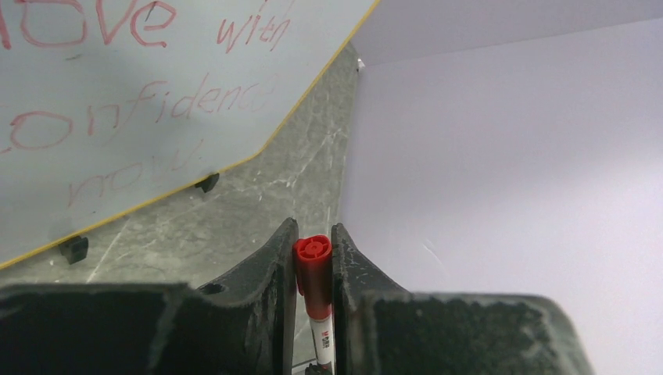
depth check: point (632,80) vs point (319,32), which is farther
That's point (632,80).
Relative to the camera, is point (120,260) nearer than point (449,268)?
yes
Which object lies further away from the lens, point (556,316) or point (183,162)?
Point (183,162) is more distant.
what depth is point (318,293) at
A rough figure will do.
I'd estimate 125mm.
